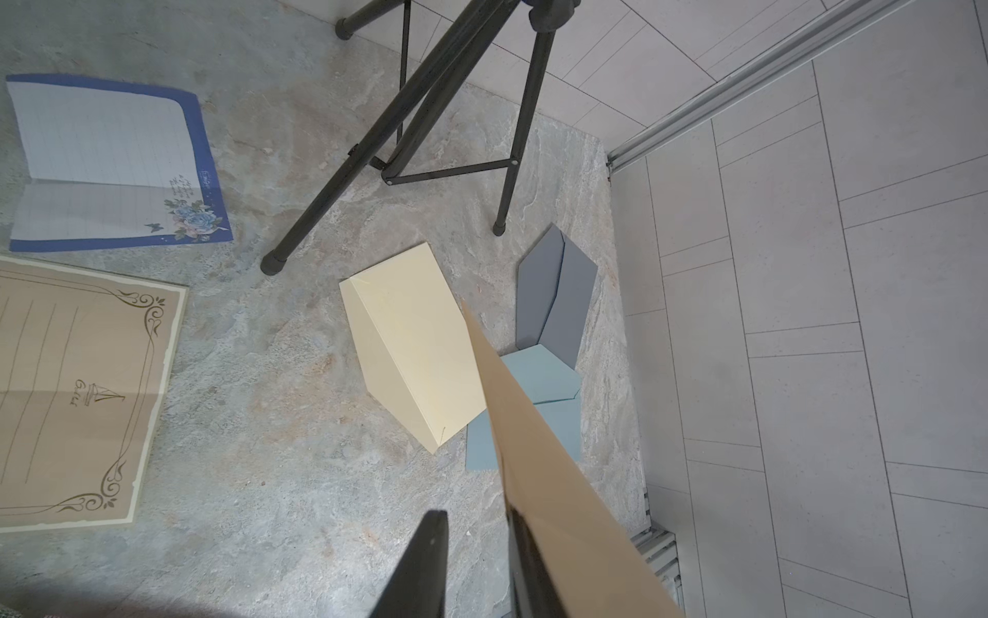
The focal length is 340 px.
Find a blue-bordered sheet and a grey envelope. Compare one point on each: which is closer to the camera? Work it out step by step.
Blue-bordered sheet: pixel (125, 183), depth ≈ 29.5 cm
Grey envelope: pixel (557, 271), depth ≈ 57.9 cm
Comparison: 29.5 < 57.9
Answer: blue-bordered sheet
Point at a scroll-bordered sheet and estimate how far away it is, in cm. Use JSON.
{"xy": [87, 325], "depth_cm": 27.4}
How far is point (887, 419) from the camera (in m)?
0.453
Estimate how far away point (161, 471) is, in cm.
28.8
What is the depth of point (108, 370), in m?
0.278
